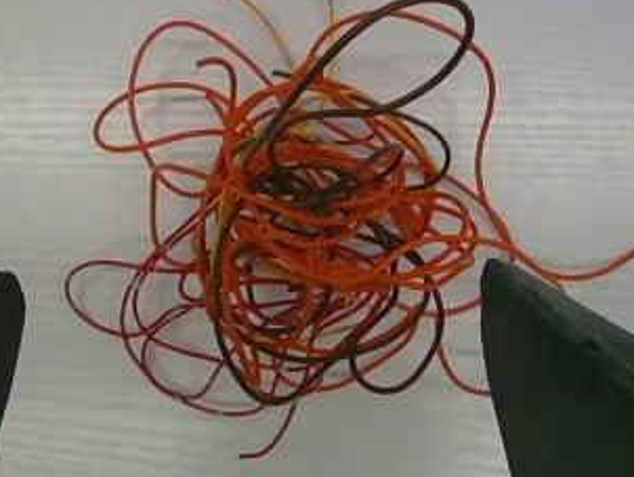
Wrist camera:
the spot at (532, 164) depth value (metres) = 0.282
the spot at (95, 93) depth value (metres) = 0.280
the spot at (383, 280) depth value (metres) = 0.263
depth reading for the spot at (303, 314) (metres) = 0.268
distance camera to the spot at (175, 368) (metres) = 0.283
